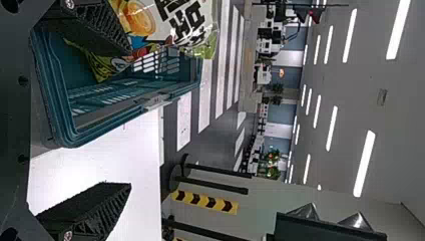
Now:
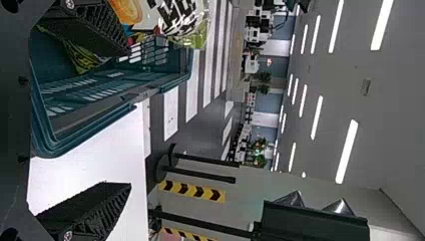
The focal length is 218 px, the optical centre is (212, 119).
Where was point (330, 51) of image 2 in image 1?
[344, 61]
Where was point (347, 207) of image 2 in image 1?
[365, 222]
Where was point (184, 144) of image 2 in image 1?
[197, 154]
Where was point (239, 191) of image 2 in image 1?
[251, 202]
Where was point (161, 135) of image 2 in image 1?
[174, 145]
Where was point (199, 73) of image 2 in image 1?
[212, 86]
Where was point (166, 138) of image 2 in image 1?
[179, 148]
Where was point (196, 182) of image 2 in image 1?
[208, 192]
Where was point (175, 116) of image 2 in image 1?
[188, 127]
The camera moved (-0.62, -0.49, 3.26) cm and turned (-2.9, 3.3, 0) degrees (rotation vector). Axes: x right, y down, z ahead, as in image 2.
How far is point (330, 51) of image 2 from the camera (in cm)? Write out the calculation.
Match in image 1: (344, 61)
Lens distortion: small
With the camera's turn undone = (344, 61) rotated by (2.9, -3.3, 0) degrees = (329, 51)
Shift in x = 329 − 330 = -1 px, too small to triangulate
Depth ≈ 570.1 cm
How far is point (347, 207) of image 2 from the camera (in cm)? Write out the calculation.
Match in image 1: (365, 222)
Lens distortion: small
With the camera's turn undone = (365, 222) rotated by (2.9, -3.3, 0) degrees = (344, 205)
Shift in x = 344 − 347 = -3 px, too small to triangulate
Depth ≈ 168.6 cm
